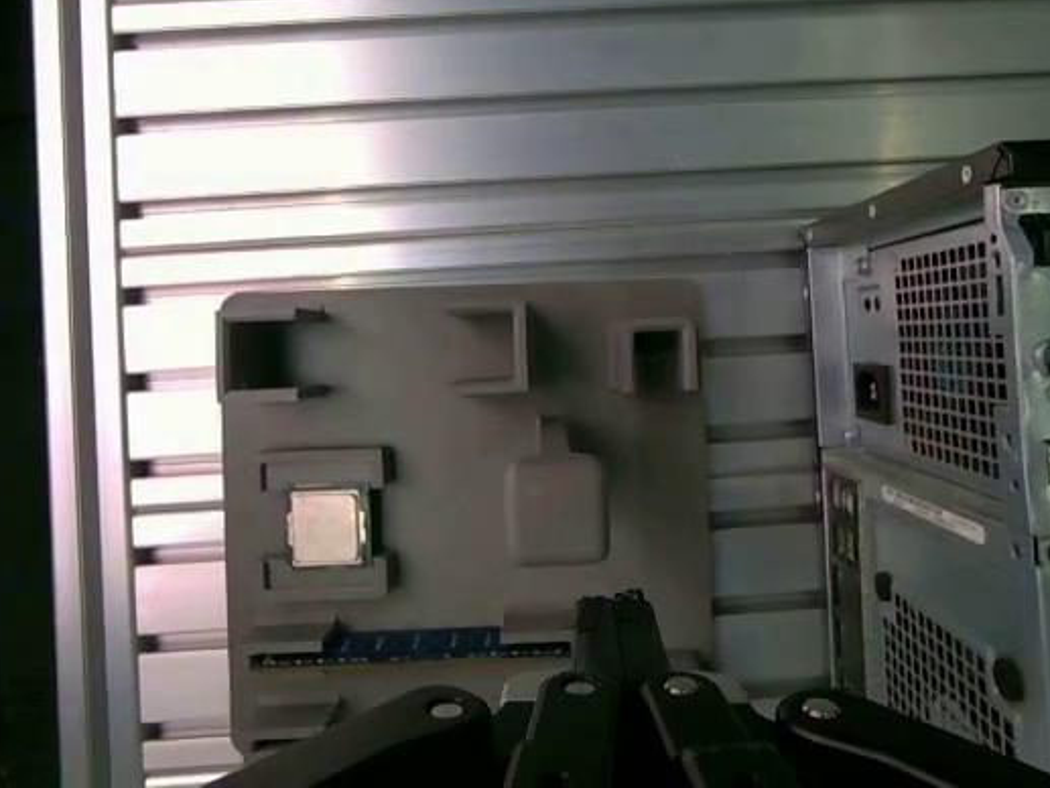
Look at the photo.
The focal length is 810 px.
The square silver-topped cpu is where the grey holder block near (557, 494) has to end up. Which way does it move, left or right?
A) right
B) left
B
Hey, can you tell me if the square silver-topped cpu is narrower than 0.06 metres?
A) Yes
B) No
A
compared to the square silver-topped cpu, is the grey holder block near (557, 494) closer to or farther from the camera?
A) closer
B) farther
A
